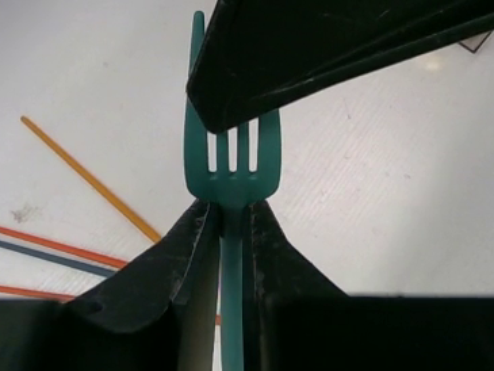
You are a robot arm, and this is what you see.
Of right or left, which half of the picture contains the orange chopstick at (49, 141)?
left
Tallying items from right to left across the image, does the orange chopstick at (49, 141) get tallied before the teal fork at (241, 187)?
no
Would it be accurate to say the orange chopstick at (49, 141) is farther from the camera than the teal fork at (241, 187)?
yes
